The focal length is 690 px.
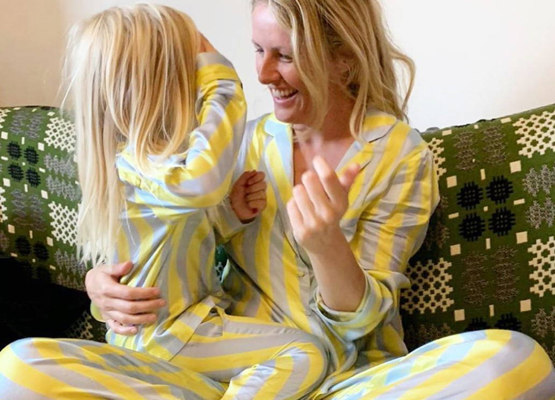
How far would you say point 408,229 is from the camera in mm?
1171

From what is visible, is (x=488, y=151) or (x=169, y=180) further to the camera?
(x=488, y=151)

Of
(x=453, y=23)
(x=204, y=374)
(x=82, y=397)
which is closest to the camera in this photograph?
(x=82, y=397)

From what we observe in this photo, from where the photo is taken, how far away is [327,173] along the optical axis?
0.90 m

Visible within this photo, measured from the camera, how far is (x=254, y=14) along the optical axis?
3.87 feet

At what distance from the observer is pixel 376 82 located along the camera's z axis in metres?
1.23

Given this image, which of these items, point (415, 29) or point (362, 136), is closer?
point (362, 136)

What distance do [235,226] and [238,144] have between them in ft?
0.59

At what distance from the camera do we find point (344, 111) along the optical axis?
126cm

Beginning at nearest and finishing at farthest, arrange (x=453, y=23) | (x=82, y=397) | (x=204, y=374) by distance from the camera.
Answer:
(x=82, y=397) → (x=204, y=374) → (x=453, y=23)

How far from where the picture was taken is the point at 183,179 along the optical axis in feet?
3.43

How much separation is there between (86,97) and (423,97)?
0.79m

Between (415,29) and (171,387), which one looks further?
(415,29)

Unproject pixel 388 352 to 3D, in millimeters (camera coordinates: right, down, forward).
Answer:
(194, 266, 1209)

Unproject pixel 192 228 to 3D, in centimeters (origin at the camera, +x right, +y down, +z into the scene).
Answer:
(-14, 5, 116)

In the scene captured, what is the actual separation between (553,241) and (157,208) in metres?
0.69

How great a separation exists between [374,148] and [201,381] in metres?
0.49

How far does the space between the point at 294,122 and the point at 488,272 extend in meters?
0.45

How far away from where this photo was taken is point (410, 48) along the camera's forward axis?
1578 millimetres

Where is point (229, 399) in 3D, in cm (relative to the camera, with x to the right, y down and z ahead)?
(-7, 30, 106)

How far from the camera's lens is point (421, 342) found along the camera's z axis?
132 cm

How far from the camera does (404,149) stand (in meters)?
1.20

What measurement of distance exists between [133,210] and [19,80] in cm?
106
